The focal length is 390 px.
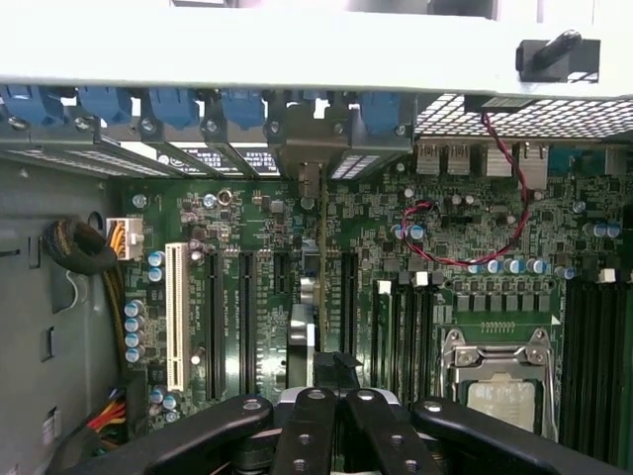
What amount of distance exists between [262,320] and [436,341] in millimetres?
109

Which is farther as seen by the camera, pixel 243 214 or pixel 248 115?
pixel 243 214

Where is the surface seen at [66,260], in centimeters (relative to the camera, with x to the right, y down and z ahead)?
(-10.9, 0.8, 16.9)

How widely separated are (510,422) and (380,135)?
21.2 cm

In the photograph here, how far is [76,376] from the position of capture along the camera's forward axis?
0.651 ft

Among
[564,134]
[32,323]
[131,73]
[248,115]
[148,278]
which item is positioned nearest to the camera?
[131,73]

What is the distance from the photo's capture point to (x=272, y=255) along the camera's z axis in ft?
0.776

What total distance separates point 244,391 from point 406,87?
0.209 meters

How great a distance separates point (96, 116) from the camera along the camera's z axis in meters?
0.123

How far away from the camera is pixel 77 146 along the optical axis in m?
0.130

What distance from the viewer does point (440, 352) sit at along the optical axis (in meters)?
0.242

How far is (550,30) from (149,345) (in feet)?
0.786

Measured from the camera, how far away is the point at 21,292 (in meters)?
0.158

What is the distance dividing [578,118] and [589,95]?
0.290 ft

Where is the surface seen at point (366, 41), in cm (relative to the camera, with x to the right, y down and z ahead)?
(1.1, -4.4, 8.4)

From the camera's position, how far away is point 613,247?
0.245 meters

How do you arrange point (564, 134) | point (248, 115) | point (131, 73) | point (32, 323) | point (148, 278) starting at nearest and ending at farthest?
1. point (131, 73)
2. point (248, 115)
3. point (32, 323)
4. point (564, 134)
5. point (148, 278)

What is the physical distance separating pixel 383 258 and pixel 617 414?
185mm

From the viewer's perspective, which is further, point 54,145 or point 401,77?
point 54,145

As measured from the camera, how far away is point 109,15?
8.1 centimetres

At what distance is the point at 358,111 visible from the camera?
0.406 ft

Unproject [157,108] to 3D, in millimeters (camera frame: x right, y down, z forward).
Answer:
(-45, -38, 111)

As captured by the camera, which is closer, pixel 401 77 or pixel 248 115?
pixel 401 77
